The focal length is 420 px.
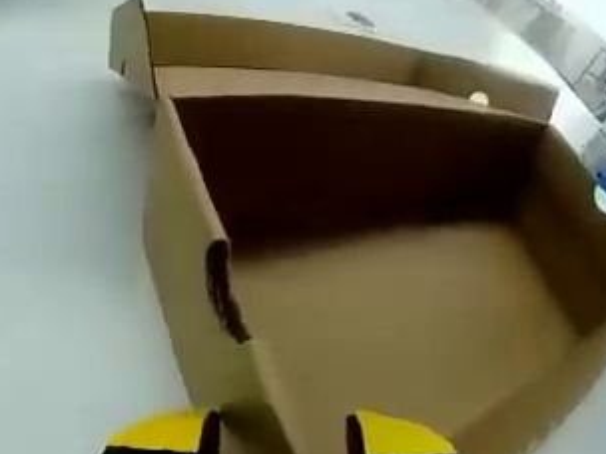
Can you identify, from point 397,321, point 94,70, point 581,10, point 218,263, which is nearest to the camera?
point 218,263

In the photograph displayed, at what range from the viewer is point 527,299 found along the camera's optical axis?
10.29 inches

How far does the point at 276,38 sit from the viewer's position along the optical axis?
0.282 metres

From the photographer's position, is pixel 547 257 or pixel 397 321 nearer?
pixel 397 321

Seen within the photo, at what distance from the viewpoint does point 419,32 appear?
22.92 inches

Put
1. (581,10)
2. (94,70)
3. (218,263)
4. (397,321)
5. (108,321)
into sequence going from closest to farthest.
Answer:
1. (218,263)
2. (108,321)
3. (397,321)
4. (94,70)
5. (581,10)

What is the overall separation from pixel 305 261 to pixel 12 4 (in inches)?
14.62

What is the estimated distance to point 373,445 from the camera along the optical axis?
8.9cm

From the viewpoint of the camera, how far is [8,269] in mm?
163

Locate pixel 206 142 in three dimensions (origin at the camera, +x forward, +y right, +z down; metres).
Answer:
(0.159, -0.038, -0.033)

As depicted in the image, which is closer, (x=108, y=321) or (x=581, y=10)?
(x=108, y=321)

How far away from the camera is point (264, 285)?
0.196 meters

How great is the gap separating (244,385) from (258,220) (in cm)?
11.2

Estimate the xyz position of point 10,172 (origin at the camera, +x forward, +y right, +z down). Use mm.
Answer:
(194, -164, -30)

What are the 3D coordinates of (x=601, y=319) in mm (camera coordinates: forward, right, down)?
(247, 220, 69)

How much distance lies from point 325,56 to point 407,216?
0.144m

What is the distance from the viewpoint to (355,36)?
0.313 m

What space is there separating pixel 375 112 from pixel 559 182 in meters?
0.182

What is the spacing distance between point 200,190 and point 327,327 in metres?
0.104

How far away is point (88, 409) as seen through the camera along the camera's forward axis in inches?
5.66

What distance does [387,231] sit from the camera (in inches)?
9.76

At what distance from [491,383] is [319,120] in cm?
16.8
